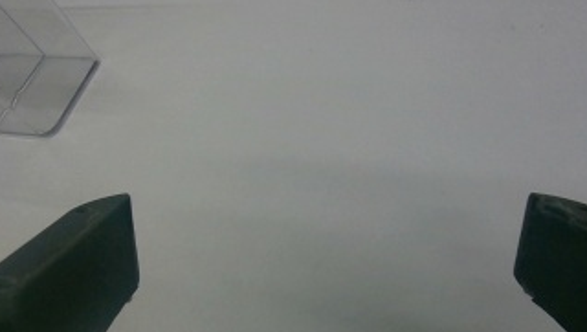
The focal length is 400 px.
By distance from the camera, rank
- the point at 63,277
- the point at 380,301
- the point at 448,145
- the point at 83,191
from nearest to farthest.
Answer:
the point at 63,277, the point at 380,301, the point at 448,145, the point at 83,191

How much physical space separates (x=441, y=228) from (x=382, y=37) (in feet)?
0.34

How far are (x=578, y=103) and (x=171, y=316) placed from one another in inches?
7.02

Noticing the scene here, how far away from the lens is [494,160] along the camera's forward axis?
0.15m

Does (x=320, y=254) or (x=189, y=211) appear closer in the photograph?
(x=320, y=254)

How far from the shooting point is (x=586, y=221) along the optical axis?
7.5 cm

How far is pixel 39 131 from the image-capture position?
0.21 m

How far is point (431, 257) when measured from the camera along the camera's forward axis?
5.44 inches

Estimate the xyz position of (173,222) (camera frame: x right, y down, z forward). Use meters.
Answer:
(-0.050, 0.024, 0.165)

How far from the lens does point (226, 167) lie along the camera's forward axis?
17.5 cm

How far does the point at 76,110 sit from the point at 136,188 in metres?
0.07

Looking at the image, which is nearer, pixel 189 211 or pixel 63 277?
pixel 63 277

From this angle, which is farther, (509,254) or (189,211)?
(189,211)

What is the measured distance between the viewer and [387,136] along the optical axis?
0.553 ft

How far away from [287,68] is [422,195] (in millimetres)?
94

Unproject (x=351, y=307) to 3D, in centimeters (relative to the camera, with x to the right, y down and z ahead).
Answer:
(2.0, 4.8, 13.4)

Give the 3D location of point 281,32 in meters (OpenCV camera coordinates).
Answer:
(-0.006, -0.072, 0.217)

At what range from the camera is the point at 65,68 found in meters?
0.24

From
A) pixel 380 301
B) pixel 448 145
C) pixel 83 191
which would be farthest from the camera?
pixel 83 191

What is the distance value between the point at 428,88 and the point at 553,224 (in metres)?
0.11

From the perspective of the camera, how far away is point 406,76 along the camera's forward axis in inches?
7.26

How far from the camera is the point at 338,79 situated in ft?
0.63

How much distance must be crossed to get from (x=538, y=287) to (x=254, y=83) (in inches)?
5.96
